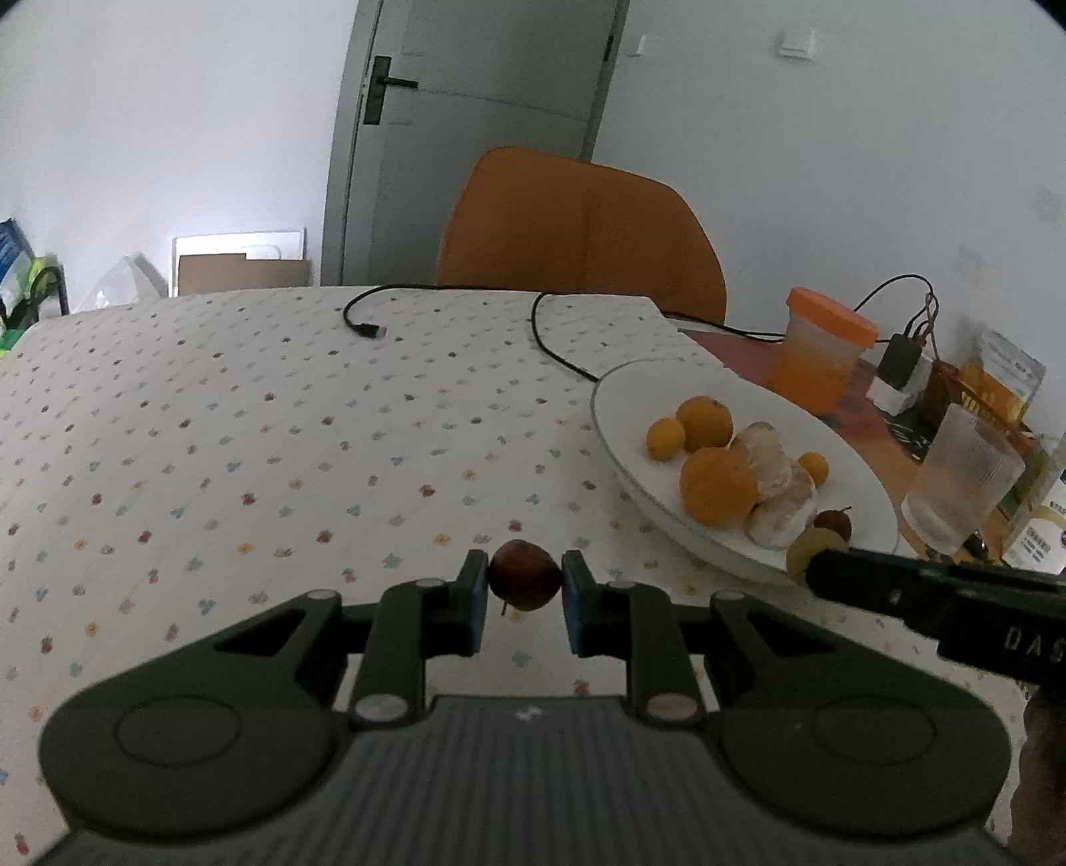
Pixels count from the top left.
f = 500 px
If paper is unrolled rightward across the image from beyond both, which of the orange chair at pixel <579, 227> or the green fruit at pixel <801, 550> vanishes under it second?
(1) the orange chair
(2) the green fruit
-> 2
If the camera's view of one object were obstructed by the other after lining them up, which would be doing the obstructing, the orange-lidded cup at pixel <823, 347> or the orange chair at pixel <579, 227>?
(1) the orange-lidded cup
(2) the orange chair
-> 1
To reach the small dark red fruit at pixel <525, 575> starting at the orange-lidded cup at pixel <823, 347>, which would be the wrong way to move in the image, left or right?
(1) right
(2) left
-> 1
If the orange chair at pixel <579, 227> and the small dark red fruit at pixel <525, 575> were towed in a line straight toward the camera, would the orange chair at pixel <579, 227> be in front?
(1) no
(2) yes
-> 1
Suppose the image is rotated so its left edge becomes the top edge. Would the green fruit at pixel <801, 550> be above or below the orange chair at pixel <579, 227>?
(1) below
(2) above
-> 1
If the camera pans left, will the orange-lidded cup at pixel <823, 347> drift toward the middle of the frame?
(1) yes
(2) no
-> 2
